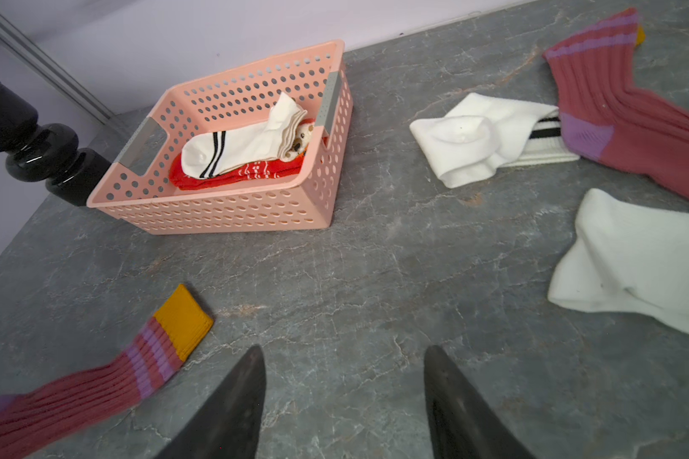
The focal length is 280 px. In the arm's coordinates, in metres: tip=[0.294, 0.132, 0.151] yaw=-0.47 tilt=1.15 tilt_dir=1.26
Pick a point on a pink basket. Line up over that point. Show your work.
Pink basket: pixel (226, 101)
Spot straight below the gripper: (411, 404)
Error right in the image ≈ -0.223 m
Error up in the image ≈ 0.364 m
Image right, in the arm's axes = (cos(yaw), sin(yaw)) = (cos(-0.47), sin(-0.47)) = (0.892, -0.453)
Image up, in the arm's axes = (-sin(yaw), cos(yaw)) = (0.453, 0.892)
Move = error right × image right + error up × image up = -0.223 × (0.892, -0.453) + 0.364 × (0.453, 0.892) = (-0.034, 0.426) m
Target = tip + move = (0.294, 0.132) + (-0.034, 0.426) = (0.260, 0.558) m
Length of the move = √((-0.034)² + 0.426²) = 0.427 m
Lined up before the move (within 0.02 m)? 0.427 ≥ 0.02, so no
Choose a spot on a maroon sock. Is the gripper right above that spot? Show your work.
Maroon sock: pixel (625, 128)
Spot straight below the gripper: (411, 404)
Error right in the image ≈ 0.208 m
Error up in the image ≈ 0.178 m
Image right, in the arm's axes = (cos(yaw), sin(yaw)) = (cos(-0.47), sin(-0.47)) = (0.892, -0.453)
Image up, in the arm's axes = (-sin(yaw), cos(yaw)) = (0.453, 0.892)
Move = error right × image right + error up × image up = 0.208 × (0.892, -0.453) + 0.178 × (0.453, 0.892) = (0.266, 0.065) m
Target = tip + move = (0.294, 0.132) + (0.266, 0.065) = (0.560, 0.197) m
Length of the move = √(0.266² + 0.065²) = 0.274 m
Lined up (within 0.02 m)? 0.274 ≥ 0.02, so no
